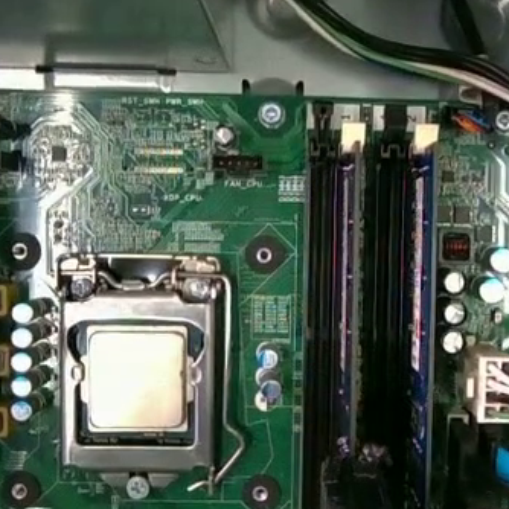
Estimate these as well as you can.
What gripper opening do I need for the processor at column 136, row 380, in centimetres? About 3.1 cm
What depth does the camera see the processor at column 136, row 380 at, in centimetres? About 18.2 cm
